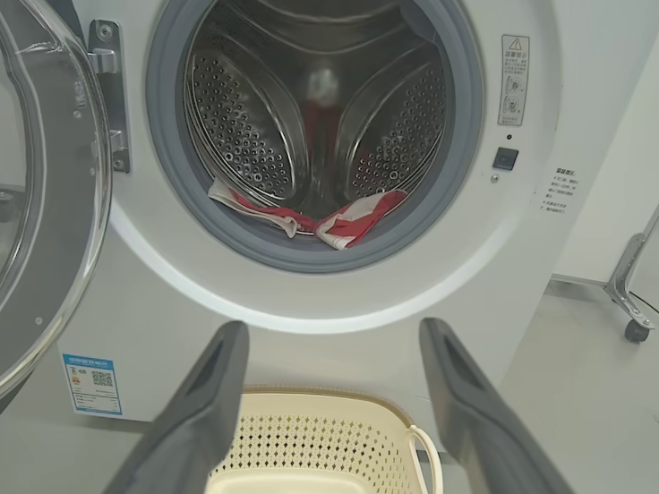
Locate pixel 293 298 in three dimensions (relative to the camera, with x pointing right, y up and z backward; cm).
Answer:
(-3.8, -5.5, -45.2)

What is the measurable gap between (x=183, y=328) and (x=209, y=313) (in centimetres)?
3.7

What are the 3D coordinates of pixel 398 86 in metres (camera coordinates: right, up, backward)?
(0.100, 0.230, -0.650)

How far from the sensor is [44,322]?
0.273 metres

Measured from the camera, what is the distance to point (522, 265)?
425 mm

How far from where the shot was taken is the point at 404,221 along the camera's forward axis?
418mm

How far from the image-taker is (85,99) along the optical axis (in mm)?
258

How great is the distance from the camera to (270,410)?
48.3cm

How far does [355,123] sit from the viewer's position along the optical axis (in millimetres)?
675

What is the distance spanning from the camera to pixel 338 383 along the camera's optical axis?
0.499 meters

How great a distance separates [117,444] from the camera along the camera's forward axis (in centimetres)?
51.4

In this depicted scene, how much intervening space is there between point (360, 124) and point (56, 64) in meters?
0.472

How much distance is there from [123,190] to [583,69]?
1.319 feet

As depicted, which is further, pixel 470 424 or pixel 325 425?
pixel 325 425

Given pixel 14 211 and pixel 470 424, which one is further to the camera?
pixel 14 211

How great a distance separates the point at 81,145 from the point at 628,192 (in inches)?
41.61

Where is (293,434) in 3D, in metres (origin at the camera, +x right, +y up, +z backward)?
(-0.043, -0.223, -0.494)

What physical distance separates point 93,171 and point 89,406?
0.371 metres

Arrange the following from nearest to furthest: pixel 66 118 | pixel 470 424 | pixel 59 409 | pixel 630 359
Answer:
1. pixel 470 424
2. pixel 66 118
3. pixel 59 409
4. pixel 630 359

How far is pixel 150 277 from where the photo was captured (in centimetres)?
42.7

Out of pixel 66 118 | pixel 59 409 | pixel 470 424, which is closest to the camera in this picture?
pixel 470 424

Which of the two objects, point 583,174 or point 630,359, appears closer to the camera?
point 583,174

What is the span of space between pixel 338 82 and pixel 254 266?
13.22 inches
